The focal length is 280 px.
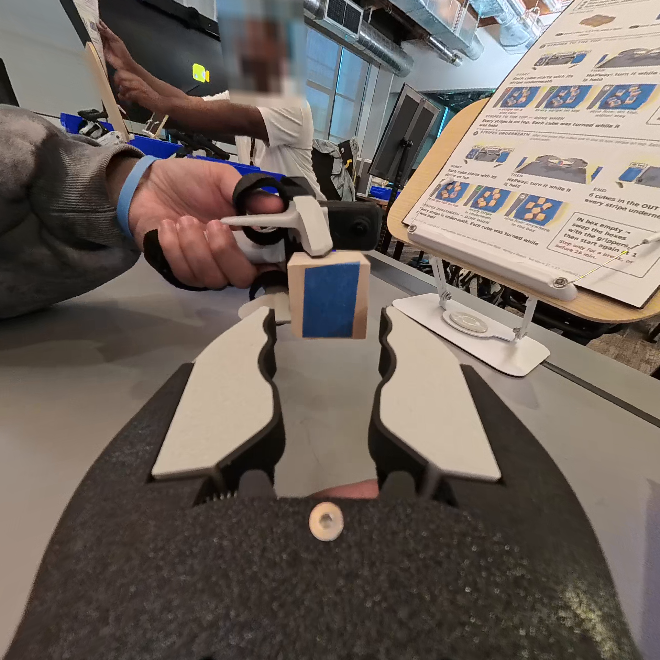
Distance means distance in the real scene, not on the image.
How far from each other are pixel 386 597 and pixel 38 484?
215mm

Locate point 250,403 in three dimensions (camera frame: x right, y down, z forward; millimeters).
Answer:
(-22, 20, 77)

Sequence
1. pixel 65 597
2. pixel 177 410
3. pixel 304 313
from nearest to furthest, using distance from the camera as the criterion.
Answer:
pixel 65 597 → pixel 177 410 → pixel 304 313

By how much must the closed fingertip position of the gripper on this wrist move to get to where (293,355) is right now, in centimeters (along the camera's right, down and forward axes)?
(-4.0, 3.8, 16.5)

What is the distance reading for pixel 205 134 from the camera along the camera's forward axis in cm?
105.4

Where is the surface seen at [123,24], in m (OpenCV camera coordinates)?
(-1.922, -2.839, 2.574)

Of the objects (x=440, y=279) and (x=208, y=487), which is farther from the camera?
(x=440, y=279)

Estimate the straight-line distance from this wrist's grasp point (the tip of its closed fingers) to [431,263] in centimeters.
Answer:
34.9

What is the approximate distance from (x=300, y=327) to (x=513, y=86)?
0.50 metres

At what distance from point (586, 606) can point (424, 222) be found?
424 mm

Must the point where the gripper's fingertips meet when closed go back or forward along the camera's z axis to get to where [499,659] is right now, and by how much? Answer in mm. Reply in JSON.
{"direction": "back", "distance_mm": 107}

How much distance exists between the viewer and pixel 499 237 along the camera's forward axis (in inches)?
13.27

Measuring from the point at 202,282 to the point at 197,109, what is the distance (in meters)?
1.12

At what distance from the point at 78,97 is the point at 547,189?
5304mm

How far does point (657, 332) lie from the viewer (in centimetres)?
283.6

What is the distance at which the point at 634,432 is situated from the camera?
1.013 feet

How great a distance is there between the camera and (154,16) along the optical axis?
8.755 feet

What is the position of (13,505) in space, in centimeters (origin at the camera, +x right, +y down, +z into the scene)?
(-16.8, 9.3, 14.7)

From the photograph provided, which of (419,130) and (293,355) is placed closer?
(293,355)

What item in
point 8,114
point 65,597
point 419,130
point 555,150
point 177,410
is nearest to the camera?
point 65,597

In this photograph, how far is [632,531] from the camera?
20.6 centimetres

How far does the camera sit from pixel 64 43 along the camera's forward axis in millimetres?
3164

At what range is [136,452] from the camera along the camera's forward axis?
6.4 cm

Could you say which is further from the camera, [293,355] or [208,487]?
[293,355]

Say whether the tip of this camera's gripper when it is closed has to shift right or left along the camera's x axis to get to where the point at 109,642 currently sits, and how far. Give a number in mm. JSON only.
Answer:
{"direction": "left", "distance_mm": 29}

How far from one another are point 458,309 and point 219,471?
53.7 centimetres

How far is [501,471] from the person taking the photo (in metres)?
0.06
